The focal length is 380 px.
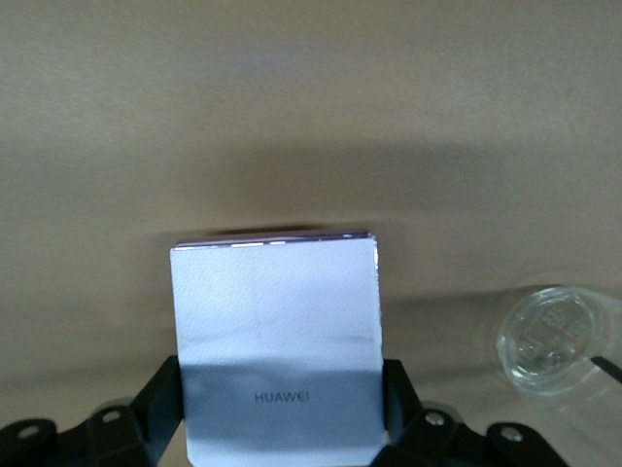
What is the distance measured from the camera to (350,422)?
0.138m

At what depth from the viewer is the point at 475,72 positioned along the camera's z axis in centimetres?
16.3

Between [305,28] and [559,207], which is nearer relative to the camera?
[305,28]

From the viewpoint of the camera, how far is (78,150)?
0.152 metres

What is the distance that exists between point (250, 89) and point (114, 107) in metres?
0.055

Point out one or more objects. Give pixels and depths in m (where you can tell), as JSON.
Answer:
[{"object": "clear plastic cup", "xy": [559, 341]}, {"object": "pale lavender rectangle marked HUAWEI", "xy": [277, 341], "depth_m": 0.137}]

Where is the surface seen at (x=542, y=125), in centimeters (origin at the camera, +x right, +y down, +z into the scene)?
(10.6, -5.1, 17.2)

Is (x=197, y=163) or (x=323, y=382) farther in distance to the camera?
(x=197, y=163)

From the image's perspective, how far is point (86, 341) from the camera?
0.563 ft

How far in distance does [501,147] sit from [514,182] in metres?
0.018

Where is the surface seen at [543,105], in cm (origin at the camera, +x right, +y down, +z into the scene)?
(10.5, -5.9, 17.0)

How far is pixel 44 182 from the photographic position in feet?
0.504

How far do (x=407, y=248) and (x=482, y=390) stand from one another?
95 mm

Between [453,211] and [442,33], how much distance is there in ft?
0.254

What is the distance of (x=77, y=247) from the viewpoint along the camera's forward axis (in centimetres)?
16.1

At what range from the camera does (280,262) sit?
13.6cm

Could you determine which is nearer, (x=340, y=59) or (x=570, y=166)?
(x=340, y=59)

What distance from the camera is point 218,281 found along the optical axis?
5.38 inches
